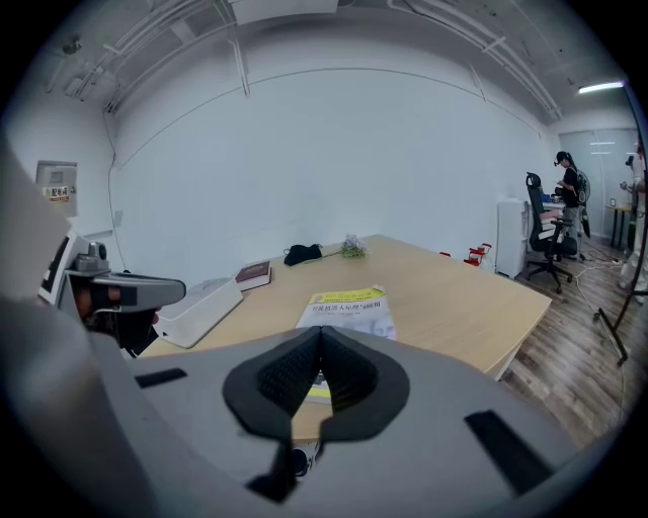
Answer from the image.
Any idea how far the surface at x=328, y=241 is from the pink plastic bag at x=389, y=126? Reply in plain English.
I can't see the pink plastic bag here.
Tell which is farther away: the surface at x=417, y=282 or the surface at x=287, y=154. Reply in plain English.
My answer is the surface at x=287, y=154.
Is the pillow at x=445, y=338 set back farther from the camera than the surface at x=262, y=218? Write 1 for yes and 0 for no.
I don't see the pillow anywhere in the frame.
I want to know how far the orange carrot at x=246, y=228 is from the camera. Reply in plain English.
I'd need a view that shows the orange carrot, and this one doesn't.
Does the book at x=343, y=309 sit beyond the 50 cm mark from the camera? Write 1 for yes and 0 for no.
0
